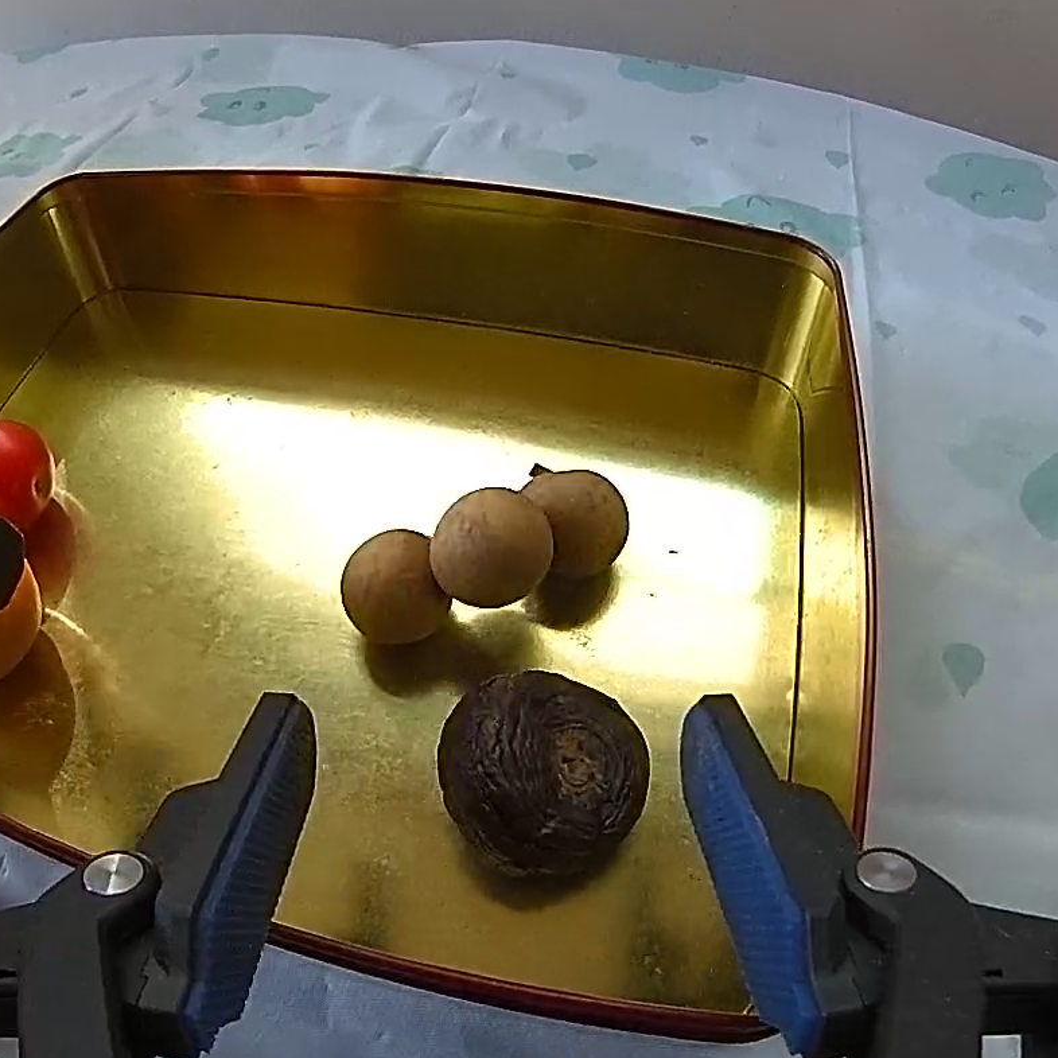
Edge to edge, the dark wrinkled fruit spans 3.8cm.
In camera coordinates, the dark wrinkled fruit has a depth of 13.4cm.
